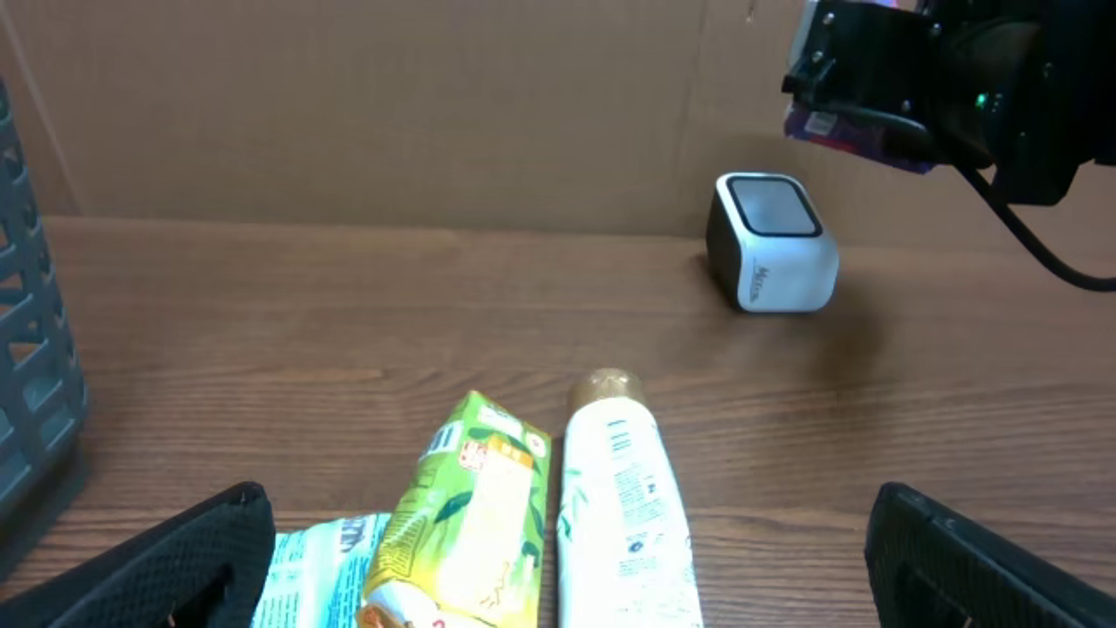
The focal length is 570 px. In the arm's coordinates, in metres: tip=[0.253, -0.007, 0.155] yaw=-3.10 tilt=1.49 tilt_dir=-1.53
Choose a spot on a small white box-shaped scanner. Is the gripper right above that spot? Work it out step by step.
Small white box-shaped scanner: at (773, 245)
Where the gripper would land: below the image
Error right in the image ≈ 0.188 m
Error up in the image ≈ 0.377 m
Image right, in the arm's axes = (cos(yaw), sin(yaw)) = (cos(-3.10), sin(-3.10)) = (-0.999, -0.042)
Image up, in the arm's axes = (-sin(yaw), cos(yaw)) = (0.042, -0.999)
Move = error right × image right + error up × image up = 0.188 × (-0.999, -0.042) + 0.377 × (0.042, -0.999) = (-0.172, -0.385) m
Target = tip + move = (0.253, -0.007) + (-0.172, -0.385) = (0.081, -0.392) m
Length of the move = √((-0.172)² + (-0.385)²) = 0.422 m
Lined up (within 0.02 m)? 0.422 ≥ 0.02, so no
